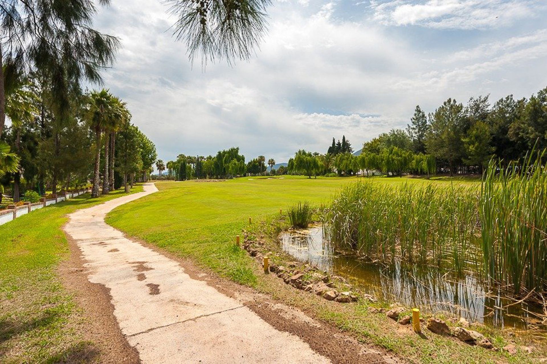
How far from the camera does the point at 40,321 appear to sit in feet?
14.6

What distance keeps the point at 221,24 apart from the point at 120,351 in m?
4.27

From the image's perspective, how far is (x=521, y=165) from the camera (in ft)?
19.9

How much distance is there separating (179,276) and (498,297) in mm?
6732

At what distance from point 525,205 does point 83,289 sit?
28.6 ft

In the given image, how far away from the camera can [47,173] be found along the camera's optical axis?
28.5 metres

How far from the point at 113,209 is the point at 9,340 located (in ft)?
64.0

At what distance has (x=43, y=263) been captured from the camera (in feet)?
26.0

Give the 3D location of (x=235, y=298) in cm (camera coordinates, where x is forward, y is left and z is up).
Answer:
(548, 73, -221)

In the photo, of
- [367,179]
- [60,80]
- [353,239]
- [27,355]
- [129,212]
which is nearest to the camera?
[27,355]

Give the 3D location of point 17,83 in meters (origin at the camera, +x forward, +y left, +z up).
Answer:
(4.59, 4.07, 1.57)

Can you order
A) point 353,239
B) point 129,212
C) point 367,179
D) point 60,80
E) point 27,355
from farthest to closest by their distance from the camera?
1. point 129,212
2. point 367,179
3. point 353,239
4. point 60,80
5. point 27,355

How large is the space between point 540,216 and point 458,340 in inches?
114

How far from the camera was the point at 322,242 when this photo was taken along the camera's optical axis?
37.4 ft

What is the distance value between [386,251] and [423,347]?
17.3 feet

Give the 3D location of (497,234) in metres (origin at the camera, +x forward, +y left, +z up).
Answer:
(5.53, -4.30, -1.01)

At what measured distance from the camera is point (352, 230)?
9922 millimetres

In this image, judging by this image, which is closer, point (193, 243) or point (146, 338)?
point (146, 338)

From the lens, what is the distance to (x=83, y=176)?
35.3 meters

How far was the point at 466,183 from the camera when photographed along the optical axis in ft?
35.6

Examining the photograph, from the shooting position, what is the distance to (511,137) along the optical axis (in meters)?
46.9

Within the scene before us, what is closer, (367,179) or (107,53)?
(107,53)

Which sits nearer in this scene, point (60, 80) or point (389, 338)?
point (389, 338)
